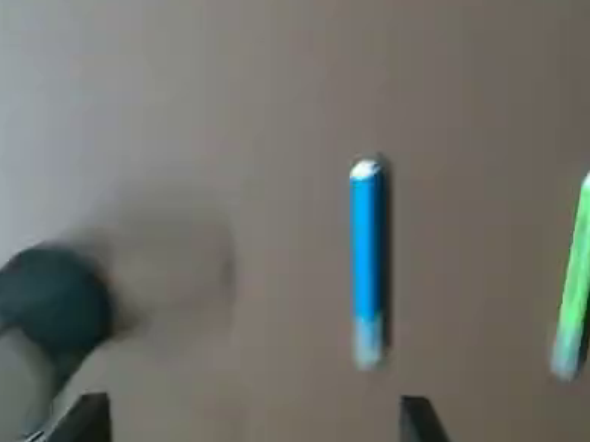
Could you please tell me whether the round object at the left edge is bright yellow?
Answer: No, it's dark, almost black.
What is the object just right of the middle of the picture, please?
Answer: A blue marker or similar stick-shaped item.
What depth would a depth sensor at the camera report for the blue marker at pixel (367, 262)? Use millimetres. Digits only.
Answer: 371
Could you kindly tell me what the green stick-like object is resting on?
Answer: A plain brownish-grey surface.
